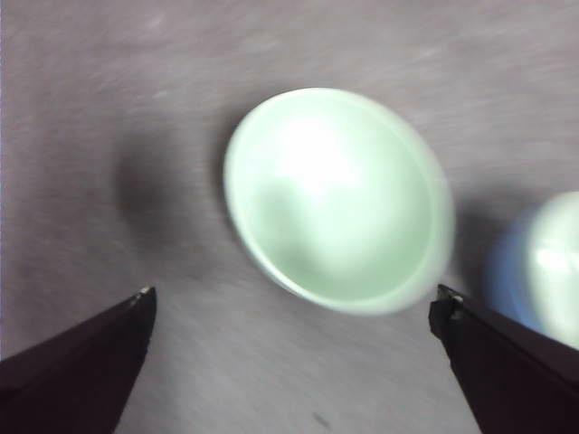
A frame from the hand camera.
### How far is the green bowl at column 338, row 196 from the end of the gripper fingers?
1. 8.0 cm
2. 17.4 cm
2.

